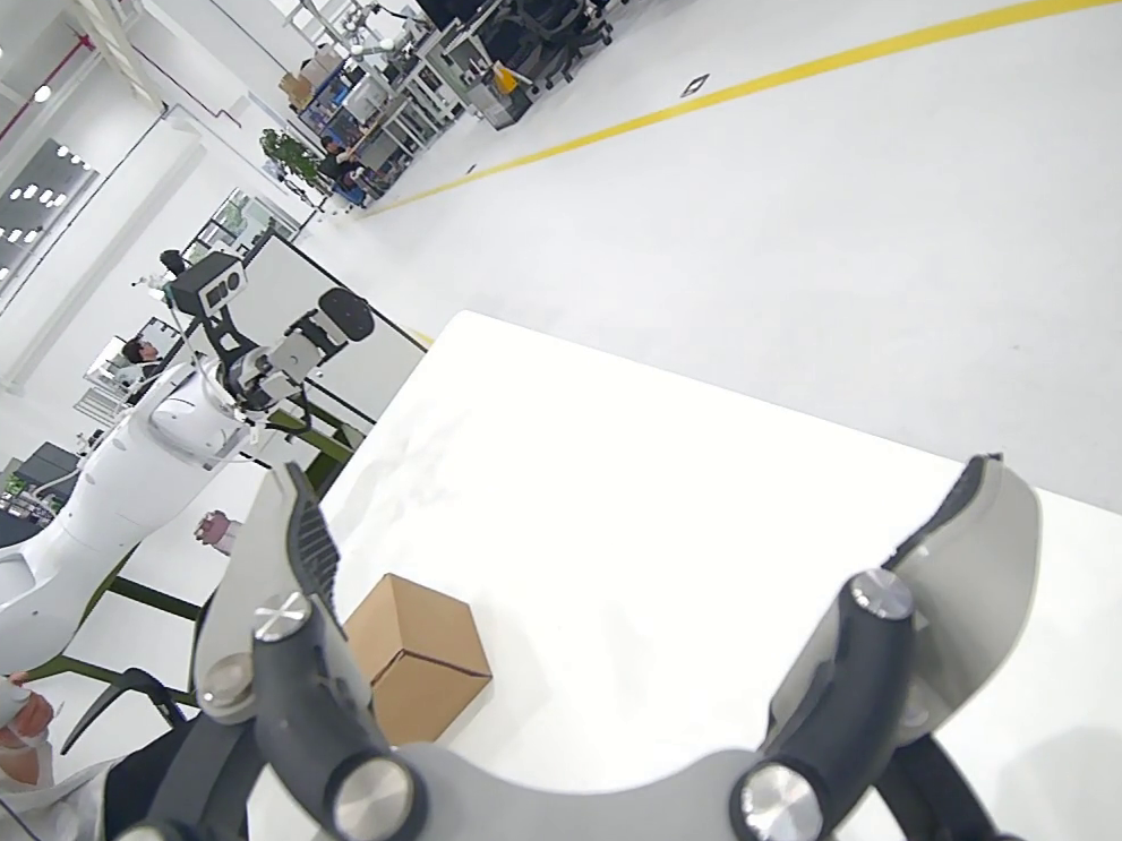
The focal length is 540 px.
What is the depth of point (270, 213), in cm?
519.6
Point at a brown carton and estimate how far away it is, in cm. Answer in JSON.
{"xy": [418, 651], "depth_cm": 36.1}
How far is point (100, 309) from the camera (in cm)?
493.3
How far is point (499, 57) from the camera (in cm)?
361.2
